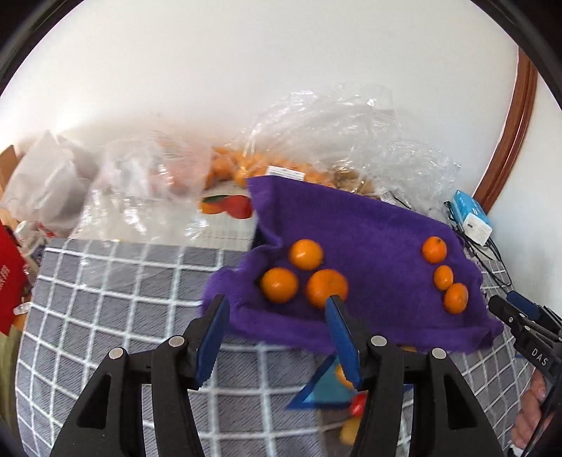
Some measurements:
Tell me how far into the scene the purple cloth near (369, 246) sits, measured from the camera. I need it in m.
0.272 m.
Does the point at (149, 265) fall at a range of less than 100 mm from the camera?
No.
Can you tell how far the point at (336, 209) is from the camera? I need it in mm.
296 mm.
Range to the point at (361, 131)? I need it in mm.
326 mm.
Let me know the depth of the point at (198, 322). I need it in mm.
85 mm.
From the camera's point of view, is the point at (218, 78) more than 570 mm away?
No.
